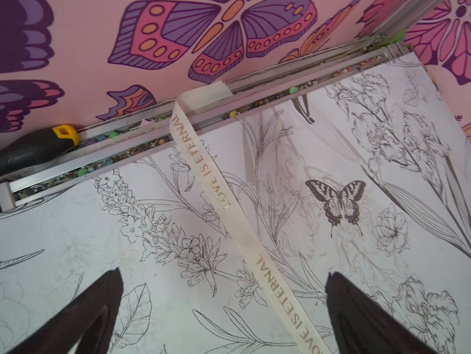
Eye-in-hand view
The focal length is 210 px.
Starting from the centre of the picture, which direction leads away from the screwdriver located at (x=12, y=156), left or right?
Right.
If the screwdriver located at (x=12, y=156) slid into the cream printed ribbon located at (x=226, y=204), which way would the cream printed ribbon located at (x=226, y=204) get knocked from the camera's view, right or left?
Right.
